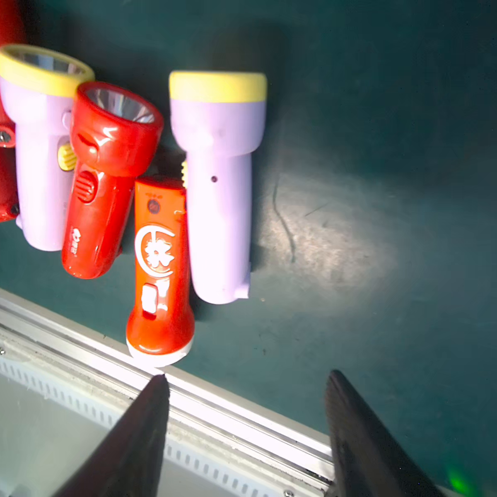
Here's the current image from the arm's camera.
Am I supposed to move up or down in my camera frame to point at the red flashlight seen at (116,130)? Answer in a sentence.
In my own camera frame, to point at the red flashlight seen at (116,130) I have to go up.
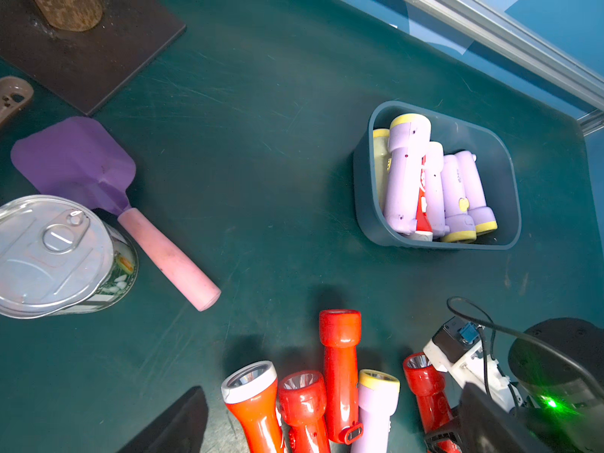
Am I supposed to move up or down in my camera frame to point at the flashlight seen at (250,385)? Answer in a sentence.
In my own camera frame, to point at the flashlight seen at (250,385) I have to go down.
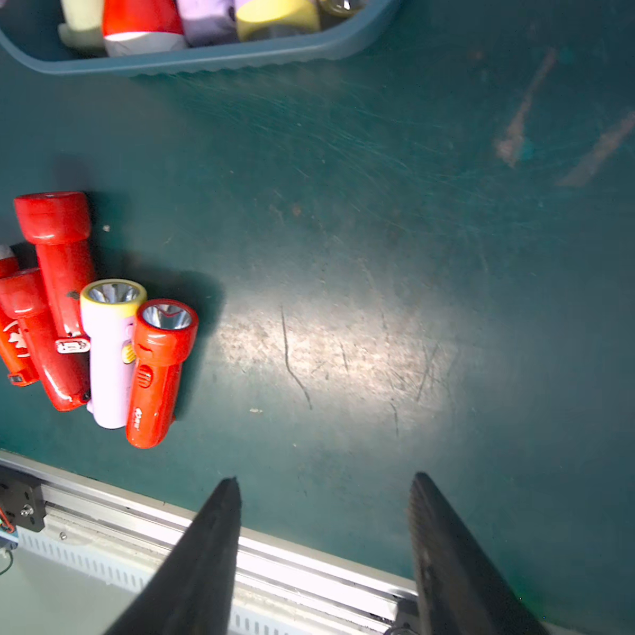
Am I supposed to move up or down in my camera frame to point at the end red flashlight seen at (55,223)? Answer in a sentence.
In my own camera frame, to point at the end red flashlight seen at (55,223) I have to go up.
